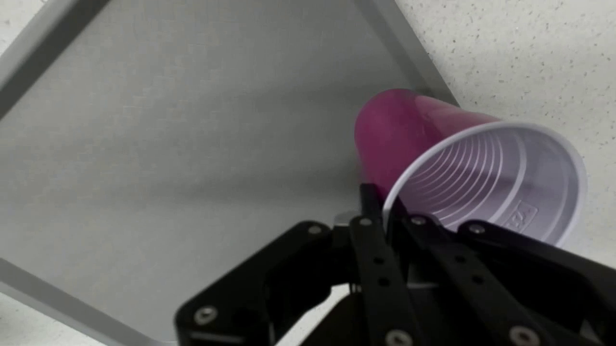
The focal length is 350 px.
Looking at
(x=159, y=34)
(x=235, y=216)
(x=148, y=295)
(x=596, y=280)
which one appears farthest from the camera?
(x=148, y=295)

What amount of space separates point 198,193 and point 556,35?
12.72 inches

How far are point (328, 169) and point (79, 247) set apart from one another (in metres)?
0.24

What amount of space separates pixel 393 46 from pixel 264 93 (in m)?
0.10

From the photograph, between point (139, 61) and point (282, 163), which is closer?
point (139, 61)

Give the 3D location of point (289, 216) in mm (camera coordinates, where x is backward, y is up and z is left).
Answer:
(-332, -45, 21)

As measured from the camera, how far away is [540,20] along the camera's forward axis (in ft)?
0.90

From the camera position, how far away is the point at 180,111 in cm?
27.3

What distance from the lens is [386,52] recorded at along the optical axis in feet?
0.89

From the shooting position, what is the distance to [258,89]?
27.2 cm

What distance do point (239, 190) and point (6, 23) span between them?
0.20 m

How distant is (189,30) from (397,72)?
15.8 cm

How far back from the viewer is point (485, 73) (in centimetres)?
29.0

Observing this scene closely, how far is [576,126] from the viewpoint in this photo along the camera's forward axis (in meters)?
0.32

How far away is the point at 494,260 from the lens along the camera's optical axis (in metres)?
0.12

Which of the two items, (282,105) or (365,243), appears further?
(282,105)

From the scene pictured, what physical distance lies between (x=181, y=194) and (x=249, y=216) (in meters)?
0.06

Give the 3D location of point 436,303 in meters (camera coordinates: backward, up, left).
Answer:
(-0.090, -0.034, -0.032)

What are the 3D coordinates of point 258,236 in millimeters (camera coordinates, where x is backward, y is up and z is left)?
(-339, -65, 51)

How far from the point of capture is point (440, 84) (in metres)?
0.27

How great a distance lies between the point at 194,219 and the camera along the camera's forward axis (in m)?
0.32

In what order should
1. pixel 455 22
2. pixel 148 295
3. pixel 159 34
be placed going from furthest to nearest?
pixel 148 295 → pixel 455 22 → pixel 159 34

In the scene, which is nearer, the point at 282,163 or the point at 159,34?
the point at 159,34
